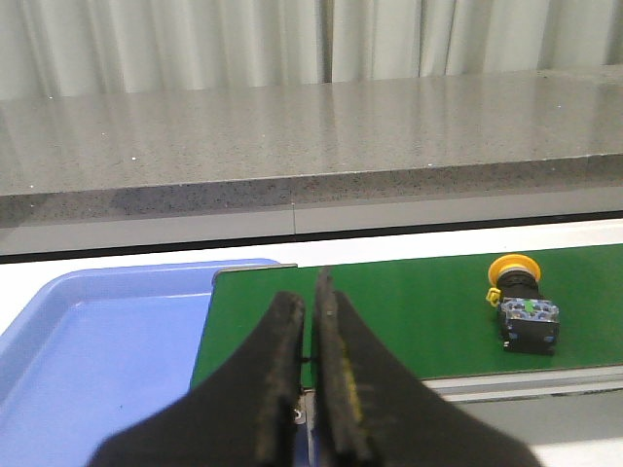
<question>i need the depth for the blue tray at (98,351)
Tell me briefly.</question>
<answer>45.7 cm from the camera.</answer>
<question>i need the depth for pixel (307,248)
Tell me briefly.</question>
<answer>62.2 cm from the camera.</answer>
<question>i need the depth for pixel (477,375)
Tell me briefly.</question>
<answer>31.7 cm from the camera.</answer>
